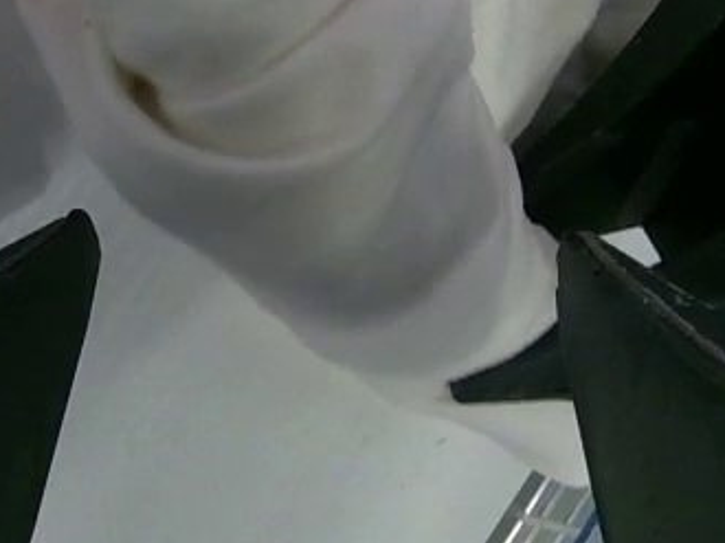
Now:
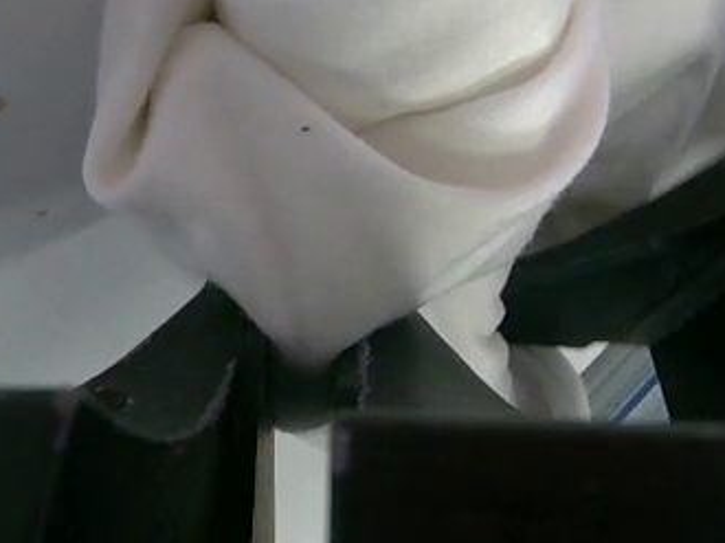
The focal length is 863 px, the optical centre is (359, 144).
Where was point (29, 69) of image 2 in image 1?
out of view
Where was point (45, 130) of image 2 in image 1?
out of view
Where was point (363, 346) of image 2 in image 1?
on the gripper
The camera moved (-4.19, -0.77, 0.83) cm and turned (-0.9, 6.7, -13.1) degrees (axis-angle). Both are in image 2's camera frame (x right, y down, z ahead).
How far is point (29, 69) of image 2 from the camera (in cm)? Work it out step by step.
Same point in image 1: out of view, so can't triangulate
Depth by eye ≈ 12.5 cm
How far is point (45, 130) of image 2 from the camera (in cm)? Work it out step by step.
Same point in image 1: out of view, so can't triangulate
Depth by eye ≈ 13.2 cm
